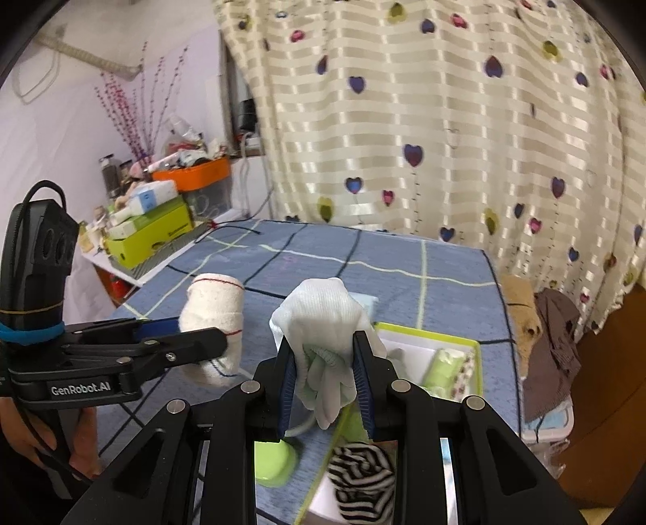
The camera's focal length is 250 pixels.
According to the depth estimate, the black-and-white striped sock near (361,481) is 0.158 m from the camera.
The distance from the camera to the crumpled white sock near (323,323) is 0.111 m.
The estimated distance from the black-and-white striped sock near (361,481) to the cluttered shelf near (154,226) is 0.773 m.
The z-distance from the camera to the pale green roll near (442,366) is 0.272 m.
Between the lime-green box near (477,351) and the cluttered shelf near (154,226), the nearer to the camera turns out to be the lime-green box.
